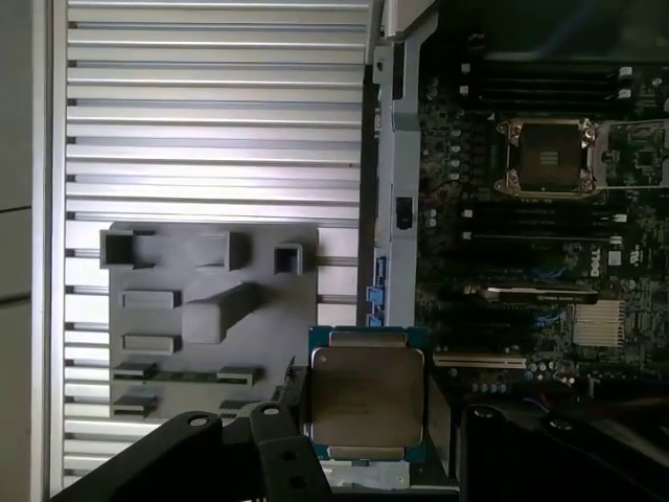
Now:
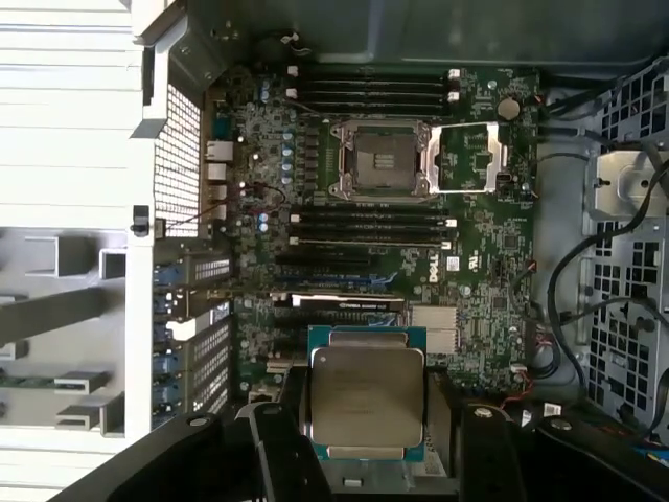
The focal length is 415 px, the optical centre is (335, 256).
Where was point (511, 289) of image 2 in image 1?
out of view
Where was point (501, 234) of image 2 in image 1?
[662, 229]
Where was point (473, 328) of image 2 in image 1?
[633, 322]
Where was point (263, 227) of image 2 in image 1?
[432, 222]
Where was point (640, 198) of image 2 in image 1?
out of view
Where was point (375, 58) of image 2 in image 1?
[544, 56]
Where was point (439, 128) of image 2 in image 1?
[607, 125]
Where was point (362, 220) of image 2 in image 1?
[526, 215]
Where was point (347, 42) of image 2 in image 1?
[528, 40]
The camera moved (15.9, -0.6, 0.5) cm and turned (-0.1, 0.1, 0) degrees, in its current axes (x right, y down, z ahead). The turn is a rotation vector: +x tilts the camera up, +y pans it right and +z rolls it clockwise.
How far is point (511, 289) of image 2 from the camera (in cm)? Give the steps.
Match in image 1: out of view, so can't triangulate
Depth ≈ 38.8 cm
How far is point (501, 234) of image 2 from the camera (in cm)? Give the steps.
Match in image 1: (662, 229)
Lens distortion: small
With the camera's turn undone = (662, 229) rotated by (0.1, -0.1, 0) degrees = (661, 228)
Shift in x = 661 - 501 = 160 px
Pixels from centre = 661 - 335 = 326 px
Depth = (focal length × move right - pixels from centre × move ahead) / shift = (415 × 15.9 - 326 × 0.5) / 160 = (6598.5 - 163) / 160 = 6435.5 / 160 = 40.2 cm
